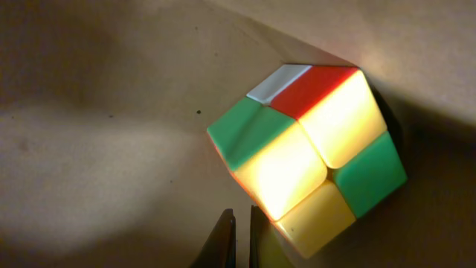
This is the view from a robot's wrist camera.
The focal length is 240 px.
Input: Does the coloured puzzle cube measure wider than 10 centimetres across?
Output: No.
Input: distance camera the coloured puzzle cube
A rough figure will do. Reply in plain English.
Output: Roughly 9 centimetres from the viewpoint.
